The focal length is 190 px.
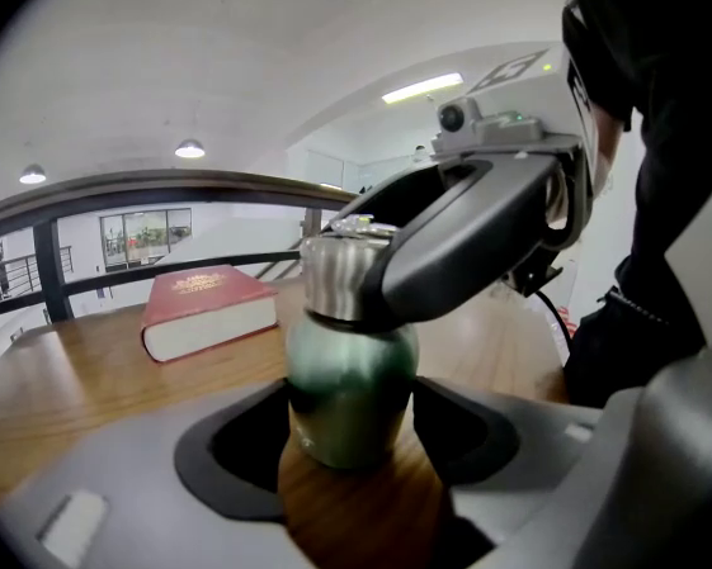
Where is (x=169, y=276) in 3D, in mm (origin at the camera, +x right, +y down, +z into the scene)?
(-371, -17, 284)

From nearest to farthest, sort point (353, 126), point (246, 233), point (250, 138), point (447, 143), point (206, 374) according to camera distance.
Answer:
point (447, 143)
point (206, 374)
point (246, 233)
point (250, 138)
point (353, 126)

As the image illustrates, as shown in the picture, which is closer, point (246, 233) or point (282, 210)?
point (246, 233)

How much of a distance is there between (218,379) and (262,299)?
113mm

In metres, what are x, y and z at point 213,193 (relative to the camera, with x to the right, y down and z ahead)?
(-0.345, -0.228, 0.373)

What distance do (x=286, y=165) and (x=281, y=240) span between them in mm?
1602

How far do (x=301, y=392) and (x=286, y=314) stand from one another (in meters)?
0.227

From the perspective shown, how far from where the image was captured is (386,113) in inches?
111.22

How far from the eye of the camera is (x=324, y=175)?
3.411m

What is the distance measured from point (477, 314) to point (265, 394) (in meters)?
0.388

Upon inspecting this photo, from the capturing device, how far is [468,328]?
0.924ft

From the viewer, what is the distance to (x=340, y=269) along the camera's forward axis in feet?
0.243

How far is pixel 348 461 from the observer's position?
91 millimetres

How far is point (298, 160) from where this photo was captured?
275.1 centimetres

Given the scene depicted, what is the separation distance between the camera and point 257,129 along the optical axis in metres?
2.517

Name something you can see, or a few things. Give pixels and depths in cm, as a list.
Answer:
- green travel cup [350, 387]: 7.6 cm

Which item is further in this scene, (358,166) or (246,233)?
(358,166)

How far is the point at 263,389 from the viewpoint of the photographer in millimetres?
75
